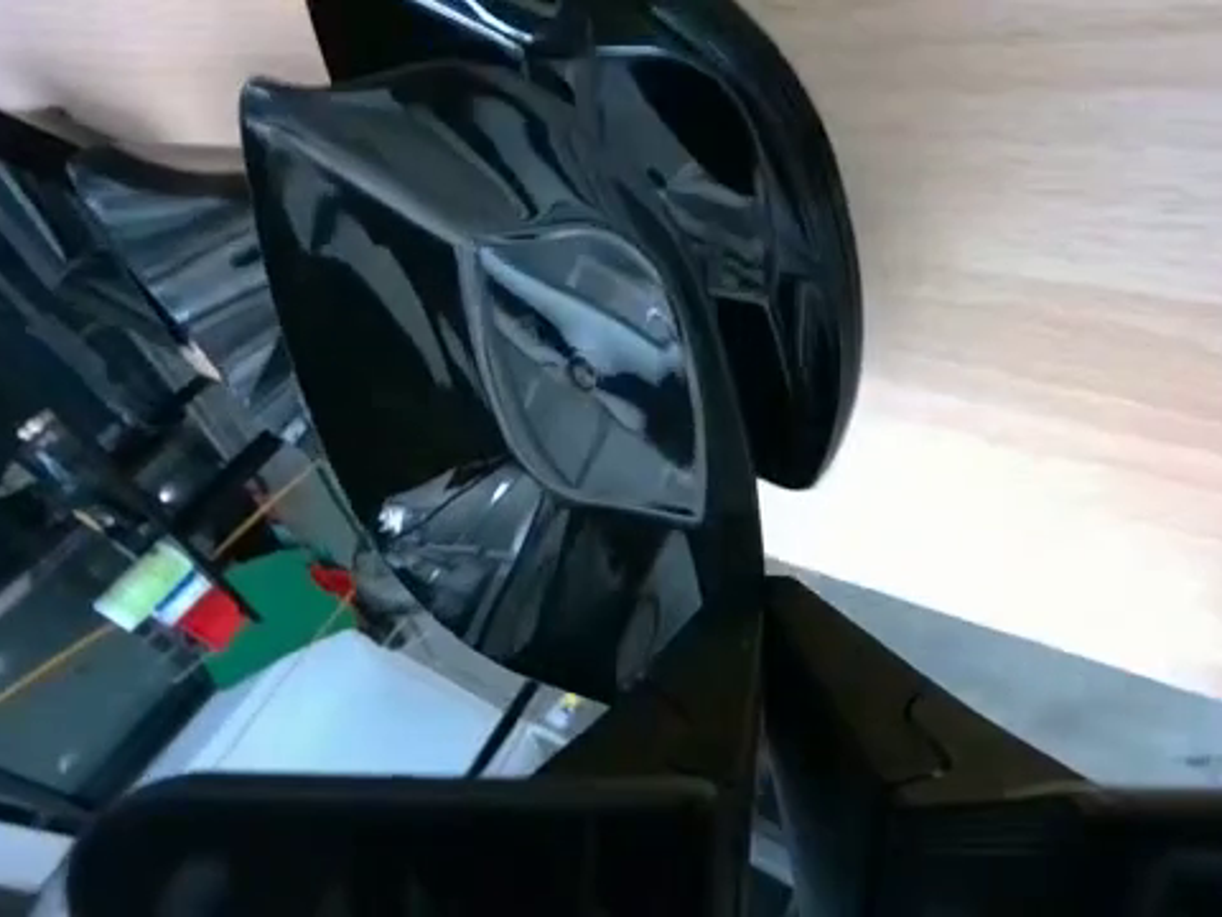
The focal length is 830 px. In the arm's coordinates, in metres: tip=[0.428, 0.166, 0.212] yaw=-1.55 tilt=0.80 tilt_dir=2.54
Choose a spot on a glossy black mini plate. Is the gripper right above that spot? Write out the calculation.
Glossy black mini plate: at (553, 332)
Spot straight below the gripper: (941, 304)
Gap right in the picture ~ -0.042 m
Gap up in the picture ~ 0.016 m (measured in the arm's xy plane; from this camera angle, the point appears below the landing spot)
Picture right, in the arm's axes = (cos(yaw), sin(yaw)) = (cos(-1.55), sin(-1.55)) = (0.021, -1.000)
Picture up, in the arm's axes = (-sin(yaw), cos(yaw)) = (1.000, 0.021)
Move = gap right * picture right + gap up * picture up = -0.042 * (0.021, -1.000) + 0.016 * (1.000, 0.021) = (0.015, 0.042) m
Goal = tip + move = (0.428, 0.166) + (0.015, 0.042) = (0.443, 0.208) m
Length of the move = sqrt(0.015**2 + 0.042**2) = 0.045 m
Lined up (within 0.02 m)? 0.045 >= 0.02, so no
